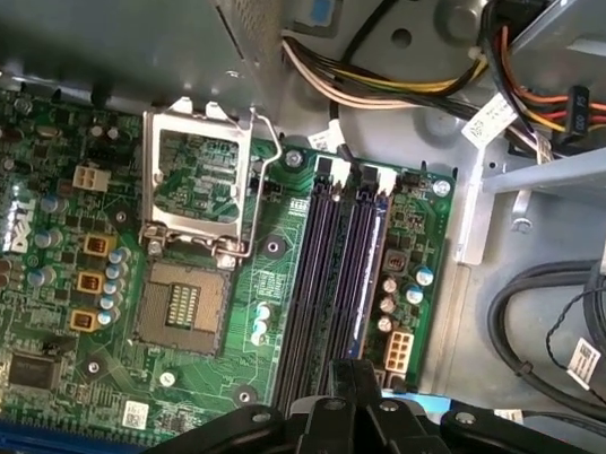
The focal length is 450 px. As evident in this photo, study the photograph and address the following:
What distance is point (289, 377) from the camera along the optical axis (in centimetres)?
21.0

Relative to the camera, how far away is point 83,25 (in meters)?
0.130

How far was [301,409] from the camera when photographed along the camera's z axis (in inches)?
4.72

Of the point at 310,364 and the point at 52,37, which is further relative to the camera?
the point at 310,364

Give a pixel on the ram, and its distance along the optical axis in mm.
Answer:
[368,274], 186 mm

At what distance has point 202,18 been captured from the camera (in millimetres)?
107

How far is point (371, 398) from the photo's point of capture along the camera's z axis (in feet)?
0.396

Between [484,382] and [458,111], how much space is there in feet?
0.456

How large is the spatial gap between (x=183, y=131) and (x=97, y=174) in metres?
0.047

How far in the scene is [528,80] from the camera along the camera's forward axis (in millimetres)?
193

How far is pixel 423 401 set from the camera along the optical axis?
19.8 cm

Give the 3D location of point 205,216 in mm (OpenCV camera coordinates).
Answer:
(-47, -5, 217)

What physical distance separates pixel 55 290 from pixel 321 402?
0.163 meters

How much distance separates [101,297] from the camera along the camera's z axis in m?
0.218

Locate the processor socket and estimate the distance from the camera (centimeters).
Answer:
(191, 304), 21.6 centimeters

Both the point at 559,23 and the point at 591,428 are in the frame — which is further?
the point at 591,428

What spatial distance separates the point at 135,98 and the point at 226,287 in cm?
10.2

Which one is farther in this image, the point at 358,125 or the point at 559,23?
the point at 358,125

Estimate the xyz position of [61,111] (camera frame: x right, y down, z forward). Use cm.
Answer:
(-11.5, -5.5, 21.6)
